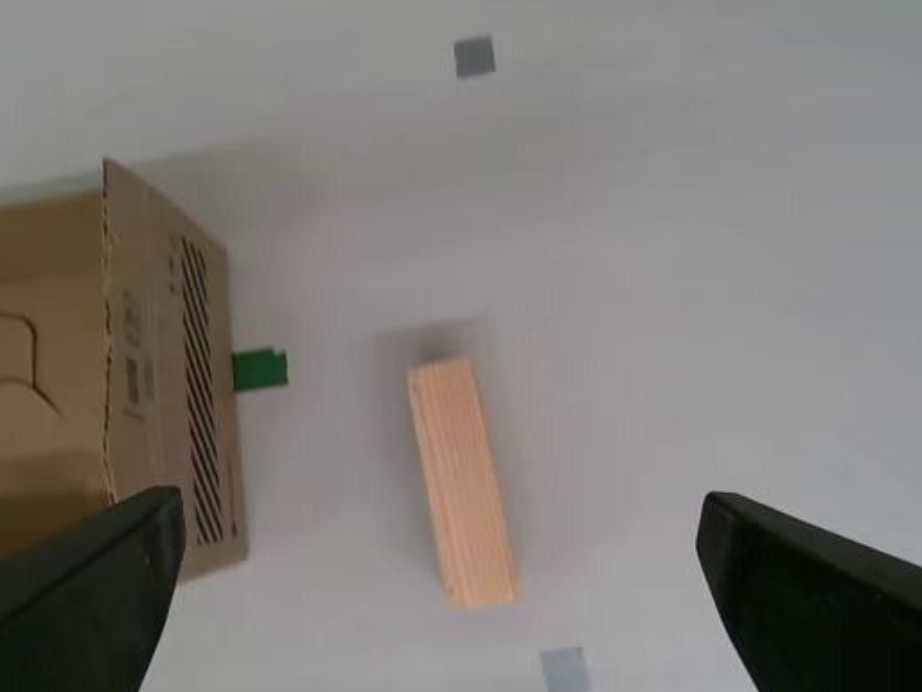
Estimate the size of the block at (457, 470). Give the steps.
True size ≈ 12.4 cm
Endpoints: (437, 364), (484, 606)
Size in the image = √((484 - 437)² + (606 - 364)²) = 247 px
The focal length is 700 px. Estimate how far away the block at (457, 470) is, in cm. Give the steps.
Depth = focal length × true size / size in the image = 700 × 12.4 / 247 = 35.1 cm
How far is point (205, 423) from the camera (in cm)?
39.0
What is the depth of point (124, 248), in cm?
29.4
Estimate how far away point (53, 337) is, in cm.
46.4
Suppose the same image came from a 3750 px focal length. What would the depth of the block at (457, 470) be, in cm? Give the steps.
Depth = focal length × true size / size in the image = 3750 × 12.4 / 247 = 188.3 cm
